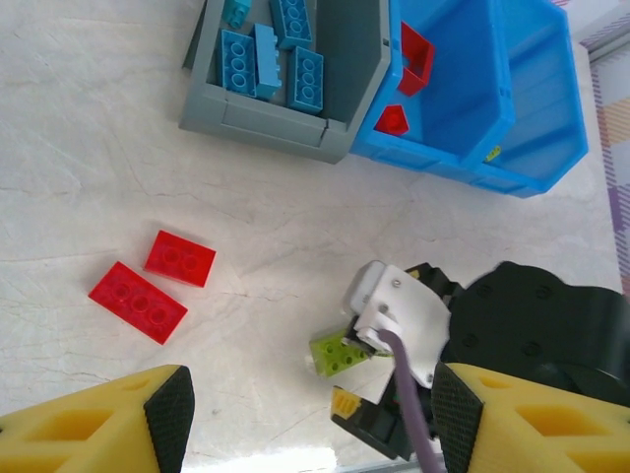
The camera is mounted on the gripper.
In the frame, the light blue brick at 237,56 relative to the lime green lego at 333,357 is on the left.
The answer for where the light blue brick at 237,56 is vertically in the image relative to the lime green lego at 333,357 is up.
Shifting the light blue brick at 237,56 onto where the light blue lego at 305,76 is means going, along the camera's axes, 2.5 inches to the right, 0.1 inches down and 1.5 inches forward.
